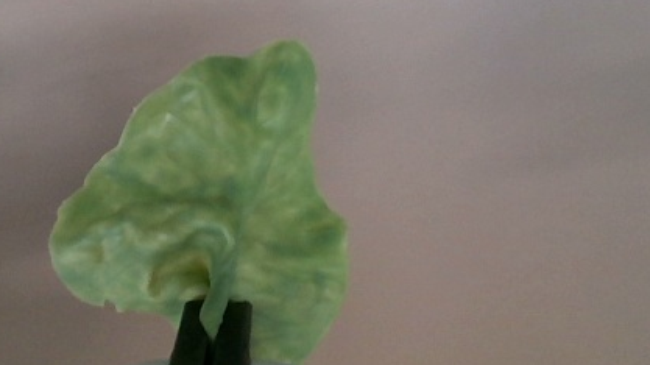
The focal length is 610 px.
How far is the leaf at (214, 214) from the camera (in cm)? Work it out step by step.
Real span ≈ 7.6 cm
Edge pixels: (180, 316), (271, 44)
Span in pixels = √((271 - 180)² + (316 - 44)²) = 287 px
Depth = focal length × real span / span in pixels = 610 × 7.6 / 287 = 16.2 cm
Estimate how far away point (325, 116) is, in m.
0.400
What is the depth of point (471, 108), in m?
0.395
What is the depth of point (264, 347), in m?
0.160
